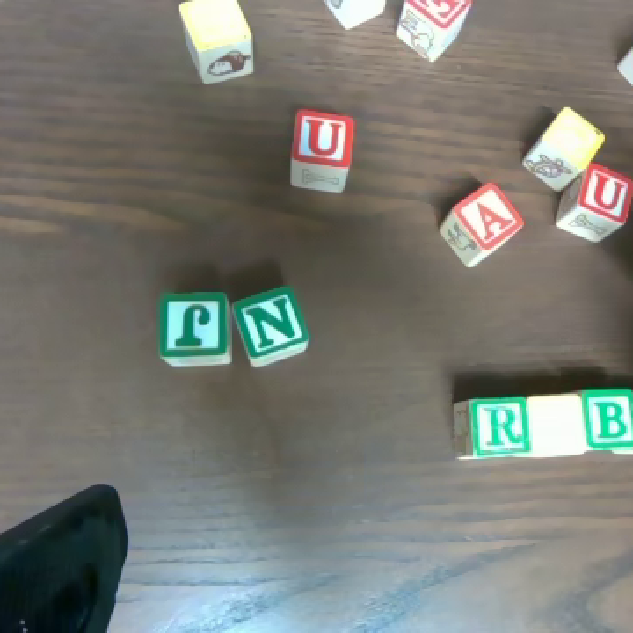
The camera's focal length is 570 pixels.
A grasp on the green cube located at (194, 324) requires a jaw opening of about 1.2 inches.
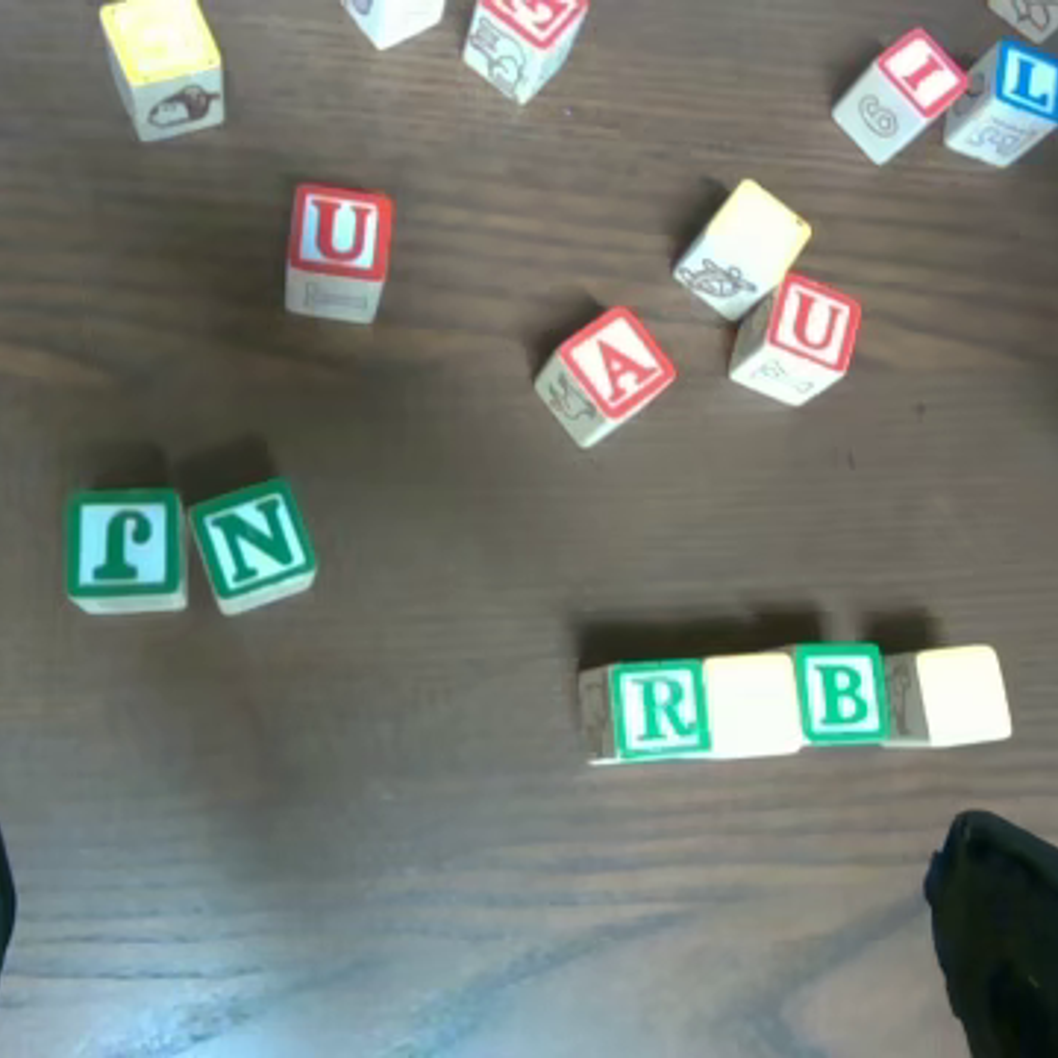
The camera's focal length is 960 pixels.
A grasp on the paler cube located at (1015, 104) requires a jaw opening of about 1.4 inches.
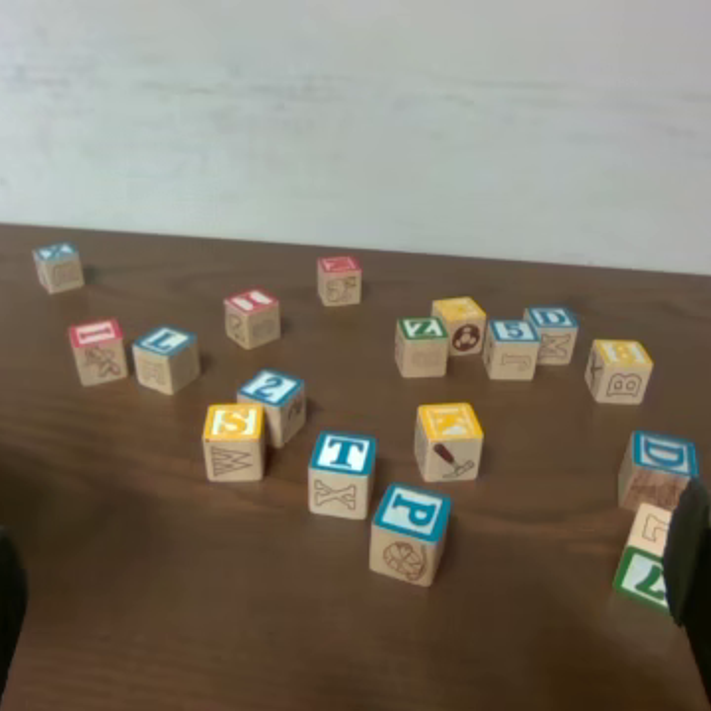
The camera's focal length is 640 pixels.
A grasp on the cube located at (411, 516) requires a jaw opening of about 1.2 inches.
